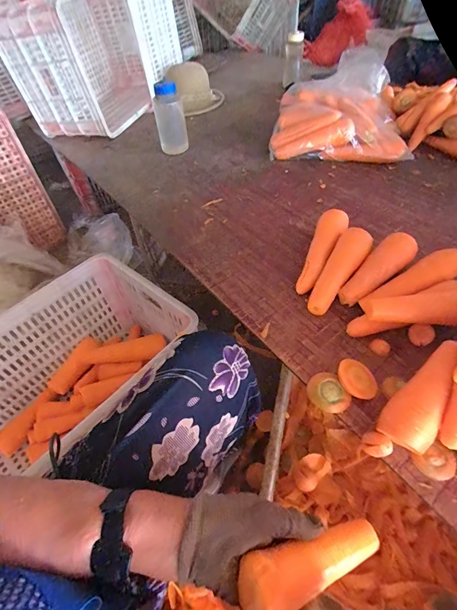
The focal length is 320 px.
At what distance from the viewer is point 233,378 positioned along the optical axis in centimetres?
37.6

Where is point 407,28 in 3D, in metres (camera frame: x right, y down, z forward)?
(1.130, -1.751, 2.047)

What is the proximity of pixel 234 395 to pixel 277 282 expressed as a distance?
0.264 m

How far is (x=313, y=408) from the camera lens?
587 millimetres

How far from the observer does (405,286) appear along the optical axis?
51.4cm

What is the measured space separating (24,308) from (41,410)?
0.262 m

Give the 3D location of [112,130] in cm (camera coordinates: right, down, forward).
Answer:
(-39.3, -58.8, 107.1)

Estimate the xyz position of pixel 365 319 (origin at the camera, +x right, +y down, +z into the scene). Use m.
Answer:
(0.202, 0.022, 0.473)

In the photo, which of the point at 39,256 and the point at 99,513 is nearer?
the point at 99,513

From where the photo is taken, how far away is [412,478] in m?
0.373

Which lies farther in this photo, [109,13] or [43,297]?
[109,13]

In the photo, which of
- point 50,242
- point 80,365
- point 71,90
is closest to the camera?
point 80,365

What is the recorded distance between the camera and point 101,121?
40.04 inches

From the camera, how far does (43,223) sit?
3.899 ft

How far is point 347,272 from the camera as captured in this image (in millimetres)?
541

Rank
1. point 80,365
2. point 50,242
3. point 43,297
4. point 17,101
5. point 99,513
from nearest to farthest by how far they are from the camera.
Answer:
point 99,513 → point 43,297 → point 80,365 → point 50,242 → point 17,101

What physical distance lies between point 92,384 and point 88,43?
1.231m

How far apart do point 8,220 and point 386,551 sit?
4.419 ft

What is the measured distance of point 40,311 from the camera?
2.341ft

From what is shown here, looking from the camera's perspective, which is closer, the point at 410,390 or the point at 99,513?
the point at 99,513

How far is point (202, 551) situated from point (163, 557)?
0.034 m

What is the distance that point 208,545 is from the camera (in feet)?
0.885

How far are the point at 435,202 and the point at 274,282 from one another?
434 millimetres
